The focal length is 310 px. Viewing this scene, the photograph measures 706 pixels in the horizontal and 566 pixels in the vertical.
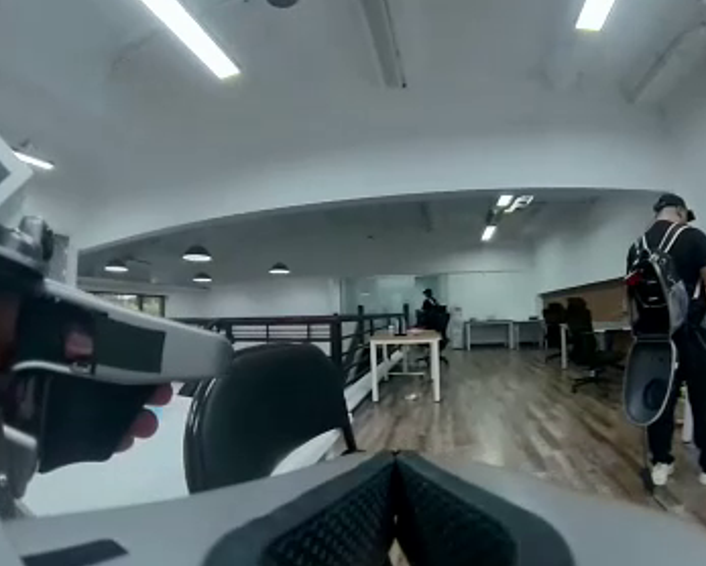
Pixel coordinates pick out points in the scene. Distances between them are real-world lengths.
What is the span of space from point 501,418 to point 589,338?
67.85 inches

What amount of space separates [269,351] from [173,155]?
4678mm

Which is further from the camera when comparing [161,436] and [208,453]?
[161,436]

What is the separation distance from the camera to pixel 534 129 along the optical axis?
106.08 inches

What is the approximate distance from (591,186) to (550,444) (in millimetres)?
2473

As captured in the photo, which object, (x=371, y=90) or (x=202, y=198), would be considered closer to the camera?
(x=371, y=90)

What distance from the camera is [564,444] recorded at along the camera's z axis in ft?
5.886

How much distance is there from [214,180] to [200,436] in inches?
162.42

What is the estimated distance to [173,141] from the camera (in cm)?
400.3

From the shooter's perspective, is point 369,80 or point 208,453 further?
point 369,80

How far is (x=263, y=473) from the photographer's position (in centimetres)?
37.7

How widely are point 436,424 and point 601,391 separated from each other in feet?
7.258

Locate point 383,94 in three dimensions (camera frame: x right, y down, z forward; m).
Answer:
(0.300, -2.128, 3.189)

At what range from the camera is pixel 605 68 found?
7.041ft

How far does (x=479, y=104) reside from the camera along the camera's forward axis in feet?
9.460

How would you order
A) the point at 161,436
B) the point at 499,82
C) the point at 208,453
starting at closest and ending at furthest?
the point at 208,453, the point at 161,436, the point at 499,82

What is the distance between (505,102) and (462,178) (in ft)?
3.359

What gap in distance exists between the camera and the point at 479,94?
113.62 inches

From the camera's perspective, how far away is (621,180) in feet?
7.779

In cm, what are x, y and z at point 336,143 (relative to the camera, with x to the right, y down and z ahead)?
(-20.3, -156.2, 332.8)

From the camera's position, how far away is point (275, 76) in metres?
3.229

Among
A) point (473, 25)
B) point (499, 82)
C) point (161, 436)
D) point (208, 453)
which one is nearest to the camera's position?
point (208, 453)

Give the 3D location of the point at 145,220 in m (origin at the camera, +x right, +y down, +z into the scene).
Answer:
(-3.032, -0.922, 4.124)
